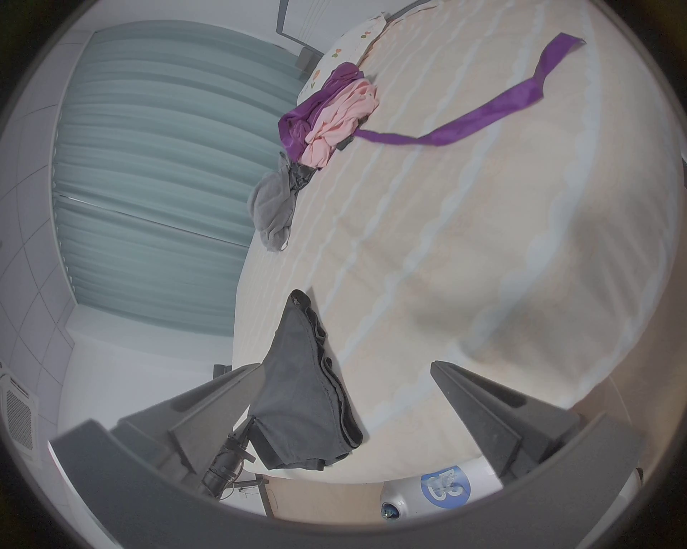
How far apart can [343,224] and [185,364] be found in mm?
2936

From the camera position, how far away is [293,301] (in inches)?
10.98

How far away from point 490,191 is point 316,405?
0.27 metres

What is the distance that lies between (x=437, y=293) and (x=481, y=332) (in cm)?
4.2

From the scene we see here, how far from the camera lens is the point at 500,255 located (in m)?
0.10

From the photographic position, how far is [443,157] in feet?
0.47

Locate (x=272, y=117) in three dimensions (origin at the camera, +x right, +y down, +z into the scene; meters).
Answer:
(-0.538, -1.196, 1.088)

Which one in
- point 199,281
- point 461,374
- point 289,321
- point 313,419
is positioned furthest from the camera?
point 199,281

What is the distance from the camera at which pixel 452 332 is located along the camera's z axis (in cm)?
11.2

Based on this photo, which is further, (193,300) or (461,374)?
(193,300)

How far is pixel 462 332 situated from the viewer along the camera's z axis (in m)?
0.11

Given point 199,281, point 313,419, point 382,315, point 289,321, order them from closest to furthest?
point 382,315, point 313,419, point 289,321, point 199,281

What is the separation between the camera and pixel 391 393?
0.448 ft

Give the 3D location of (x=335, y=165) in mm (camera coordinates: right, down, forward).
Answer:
(-15, -218, 338)

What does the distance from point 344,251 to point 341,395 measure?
17.1 centimetres

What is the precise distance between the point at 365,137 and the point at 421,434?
1.248 ft

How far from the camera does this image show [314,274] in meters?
0.30

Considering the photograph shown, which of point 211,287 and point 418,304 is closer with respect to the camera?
point 418,304

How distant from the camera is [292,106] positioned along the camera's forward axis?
107.9 centimetres

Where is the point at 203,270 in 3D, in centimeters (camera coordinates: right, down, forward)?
(-147.5, -4.4, 168.3)

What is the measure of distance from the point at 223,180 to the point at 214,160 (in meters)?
0.18

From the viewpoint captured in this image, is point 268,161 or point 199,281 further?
point 199,281

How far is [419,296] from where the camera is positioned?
13.9 centimetres
